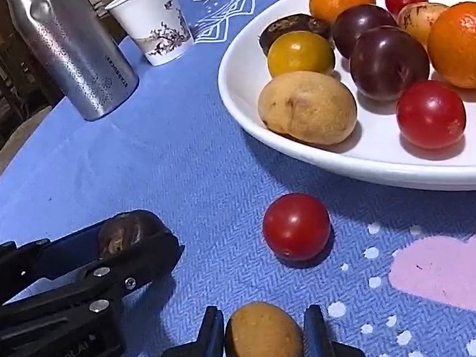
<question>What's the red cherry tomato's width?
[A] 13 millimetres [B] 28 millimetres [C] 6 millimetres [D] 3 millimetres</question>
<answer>[B]</answer>
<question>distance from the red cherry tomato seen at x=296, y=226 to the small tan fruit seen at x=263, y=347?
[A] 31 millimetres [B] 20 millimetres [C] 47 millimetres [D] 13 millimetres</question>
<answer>[C]</answer>
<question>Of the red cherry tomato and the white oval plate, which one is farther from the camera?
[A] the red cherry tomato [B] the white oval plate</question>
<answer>[A]</answer>
